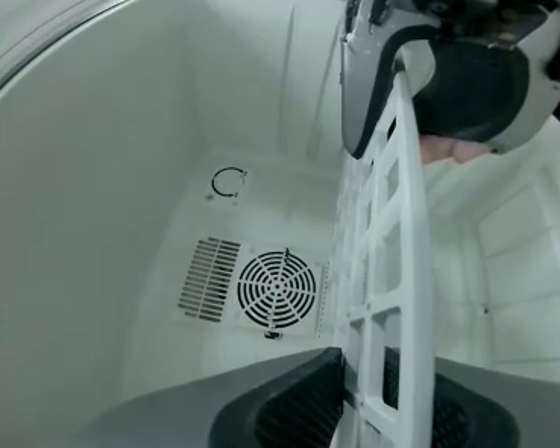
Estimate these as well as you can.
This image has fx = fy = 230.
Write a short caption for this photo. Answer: A gripper holds a white grid rack inside a pale, vented compartment.
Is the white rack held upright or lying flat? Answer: The white rack is held upright on its edge.
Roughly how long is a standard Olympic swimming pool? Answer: 50 metres
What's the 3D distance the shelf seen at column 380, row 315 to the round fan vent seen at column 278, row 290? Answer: 17.5 cm
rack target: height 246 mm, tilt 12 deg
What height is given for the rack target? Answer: 246 mm
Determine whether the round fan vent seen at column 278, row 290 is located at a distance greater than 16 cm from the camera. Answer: yes
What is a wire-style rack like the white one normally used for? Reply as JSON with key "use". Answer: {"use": "holding items while letting air flow around them"}
